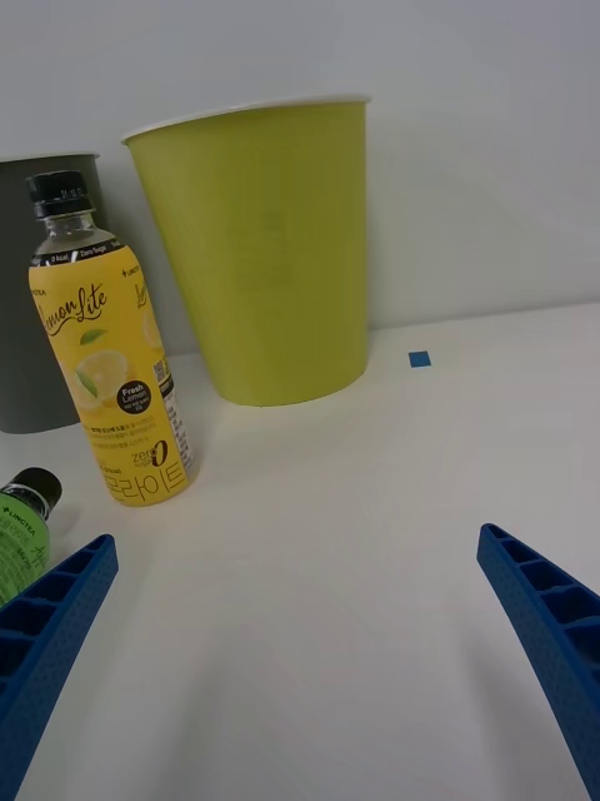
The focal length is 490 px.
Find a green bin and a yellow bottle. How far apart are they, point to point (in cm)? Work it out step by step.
Green bin: pixel (269, 250), depth ≈ 36.8 cm
Yellow bottle: pixel (110, 362), depth ≈ 28.5 cm
Offset across the image ≈ 12.6 cm
Depth offset = 36.8 − 28.5 = 8.3 cm
Total distance = √(offset across the image² + depth offset²) = √(12.6² + 8.3²) = 15.1 cm
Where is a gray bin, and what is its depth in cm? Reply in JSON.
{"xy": [38, 363], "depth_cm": 43.0}
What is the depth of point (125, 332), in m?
0.284
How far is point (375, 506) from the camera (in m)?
0.297
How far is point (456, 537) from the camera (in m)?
0.264
